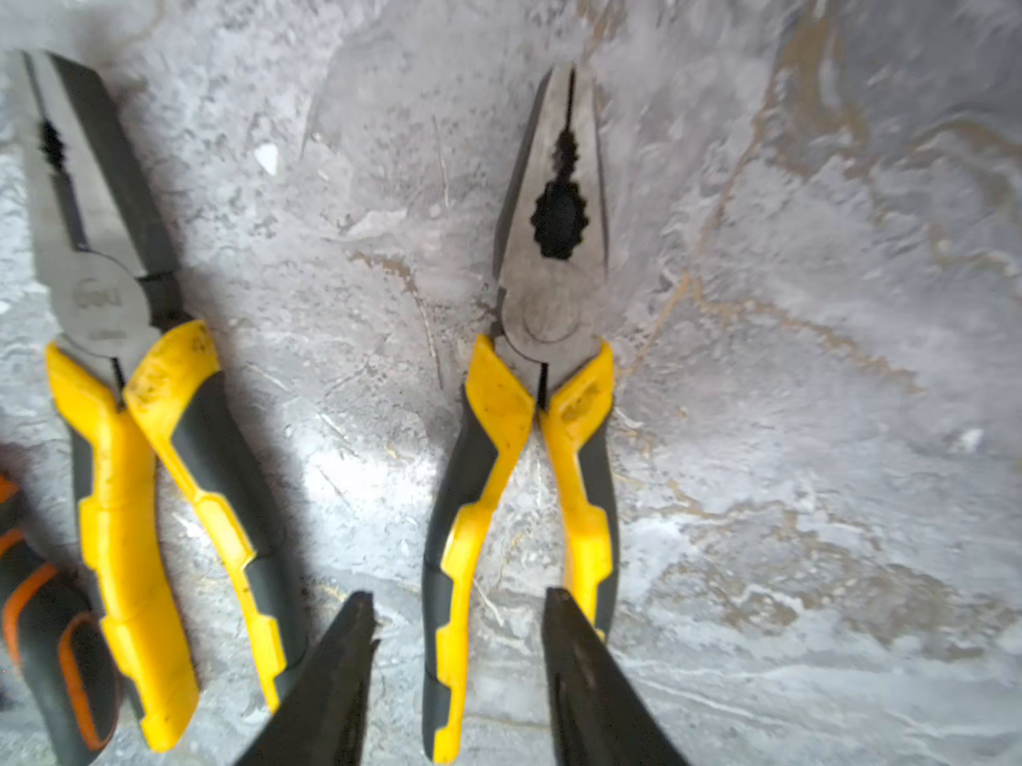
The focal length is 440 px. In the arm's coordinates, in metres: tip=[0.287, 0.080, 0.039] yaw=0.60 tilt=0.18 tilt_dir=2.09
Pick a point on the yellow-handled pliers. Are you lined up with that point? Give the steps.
Yellow-handled pliers: at (130, 360)
Spot straight below the gripper: (467, 569)
Gap right in the image ≈ -0.077 m
Gap up in the image ≈ 0.048 m
Image right, in the arm's axes = (cos(yaw), sin(yaw)) = (cos(0.60), sin(0.60)) = (0.825, 0.565)
Image up, in the arm's axes = (-sin(yaw), cos(yaw)) = (-0.565, 0.825)
Move = gap right × image right + gap up × image up = -0.077 × (0.825, 0.565) + 0.048 × (-0.565, 0.825) = (-0.091, -0.004) m
Target = tip + move = (0.287, 0.080) + (-0.091, -0.004) = (0.196, 0.076) m
Length of the move = √((-0.091)² + (-0.004)²) = 0.091 m
Lined up (within 0.02 m)? 0.091 ≥ 0.02, so no
